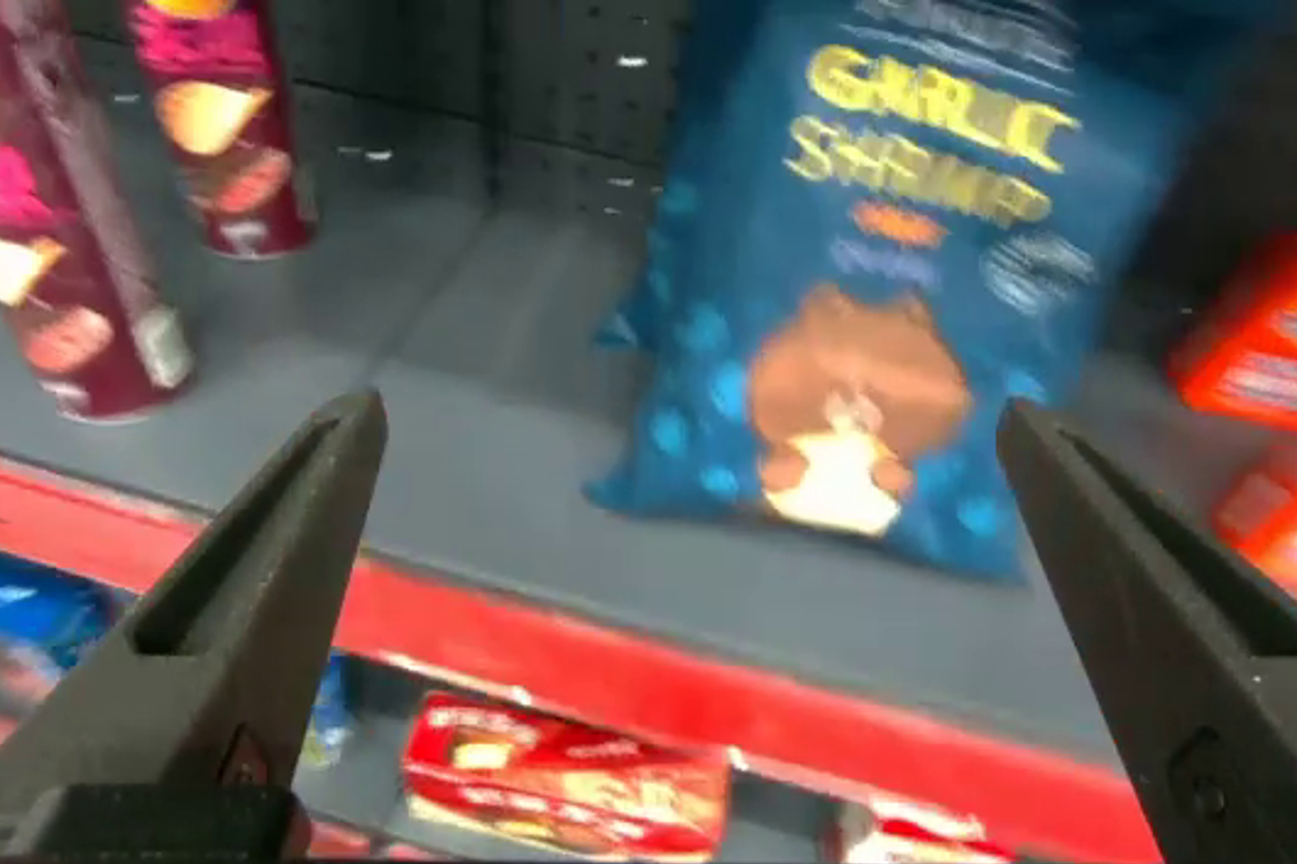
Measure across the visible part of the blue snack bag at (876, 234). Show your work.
True size: about 16.7 cm
Endpoints: (702, 175), (1098, 311)
Size in pixels = sqrt((1098 - 702)^2 + (311 - 175)^2) = 419 px
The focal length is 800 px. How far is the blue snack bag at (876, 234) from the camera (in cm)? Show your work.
Depth = focal length * true size / size in pixels = 800 * 16.7 / 419 = 31.9 cm
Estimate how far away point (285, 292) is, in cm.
46.3
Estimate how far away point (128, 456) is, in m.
0.37
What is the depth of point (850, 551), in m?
0.37
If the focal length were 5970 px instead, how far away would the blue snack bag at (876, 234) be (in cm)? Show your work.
Depth = focal length * true size / size in pixels = 5970 * 16.7 / 419 = 237.9 cm
